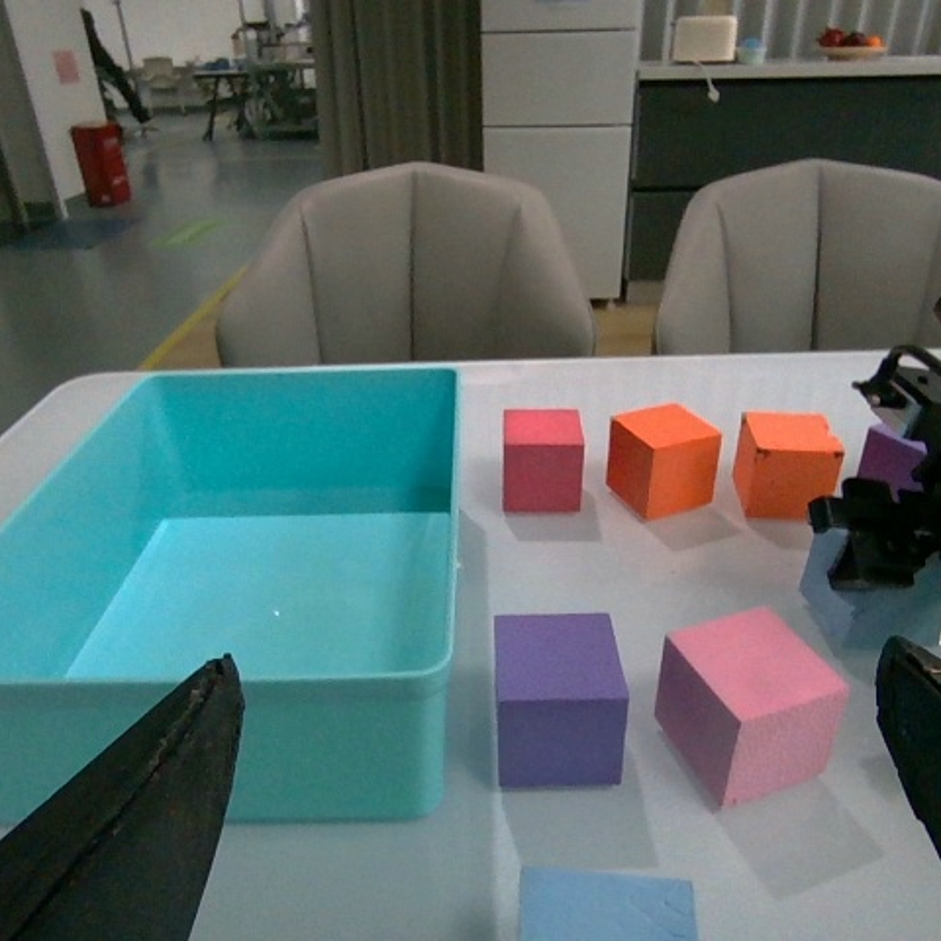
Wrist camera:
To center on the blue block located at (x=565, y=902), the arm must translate right.
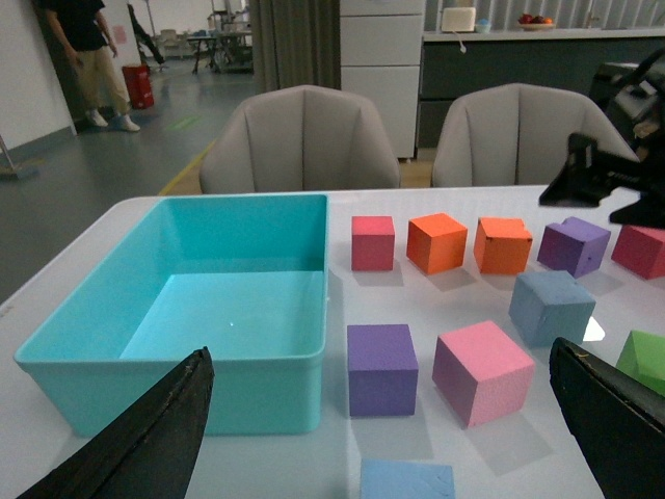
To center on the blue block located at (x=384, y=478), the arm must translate right.
